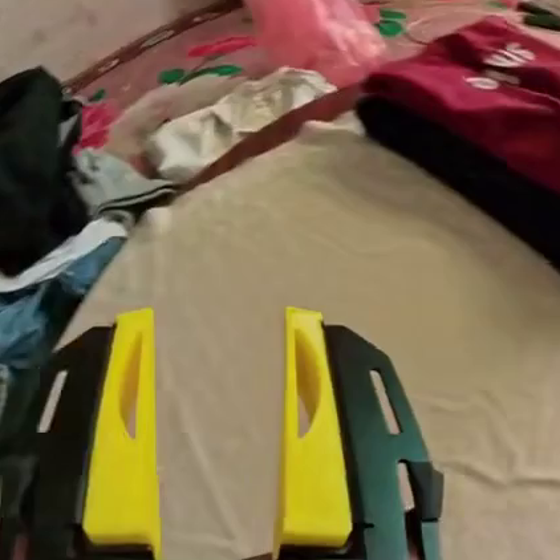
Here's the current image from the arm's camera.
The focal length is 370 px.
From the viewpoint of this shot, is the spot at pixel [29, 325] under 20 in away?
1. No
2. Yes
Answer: 2
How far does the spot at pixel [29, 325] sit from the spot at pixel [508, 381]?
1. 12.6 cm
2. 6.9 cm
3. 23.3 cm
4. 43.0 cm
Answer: 4
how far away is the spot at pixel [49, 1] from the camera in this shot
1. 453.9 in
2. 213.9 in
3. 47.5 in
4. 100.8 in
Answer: 3
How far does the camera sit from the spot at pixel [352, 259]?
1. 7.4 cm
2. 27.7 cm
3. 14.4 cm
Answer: 2
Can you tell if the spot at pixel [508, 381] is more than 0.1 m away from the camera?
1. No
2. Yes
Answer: 2
